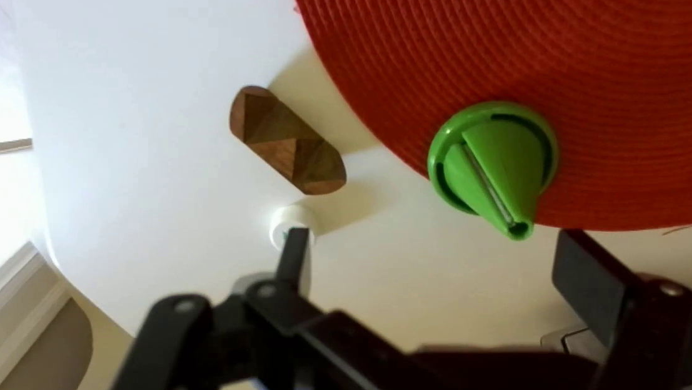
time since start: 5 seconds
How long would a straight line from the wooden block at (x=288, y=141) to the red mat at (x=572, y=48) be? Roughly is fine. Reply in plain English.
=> The Euclidean distance from the wooden block at (x=288, y=141) to the red mat at (x=572, y=48) measures 15 centimetres.
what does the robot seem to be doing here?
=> probably reaching for something on the table
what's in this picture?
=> a black gripper is over a white table with a faceted wooden piece, a small white object, and a green cone-shaped item resting partly on a round red woven mat.
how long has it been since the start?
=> 5 seconds
